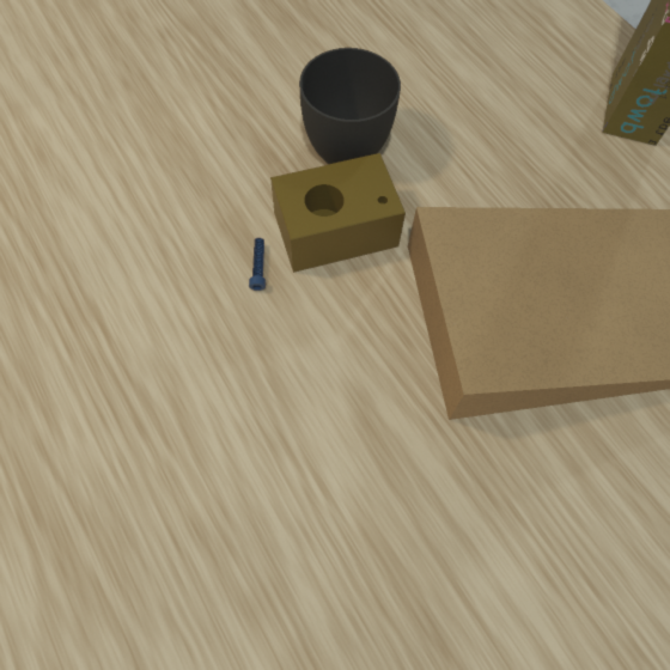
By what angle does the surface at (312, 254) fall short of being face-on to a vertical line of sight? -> 90 degrees
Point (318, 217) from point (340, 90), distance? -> 102 millimeters
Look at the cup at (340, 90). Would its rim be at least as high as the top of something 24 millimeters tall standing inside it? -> yes
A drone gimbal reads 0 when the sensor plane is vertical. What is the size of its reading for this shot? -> 64 degrees
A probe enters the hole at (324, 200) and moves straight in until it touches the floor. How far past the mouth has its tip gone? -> 22 millimeters
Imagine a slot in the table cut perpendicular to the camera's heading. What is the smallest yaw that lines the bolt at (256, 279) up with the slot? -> 89 degrees
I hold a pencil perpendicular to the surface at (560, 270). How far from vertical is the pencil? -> 11 degrees
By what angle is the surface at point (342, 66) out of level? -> 88 degrees
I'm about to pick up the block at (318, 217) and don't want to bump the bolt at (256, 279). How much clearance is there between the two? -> 10 millimeters
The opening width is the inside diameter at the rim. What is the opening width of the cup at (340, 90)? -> 53 millimeters
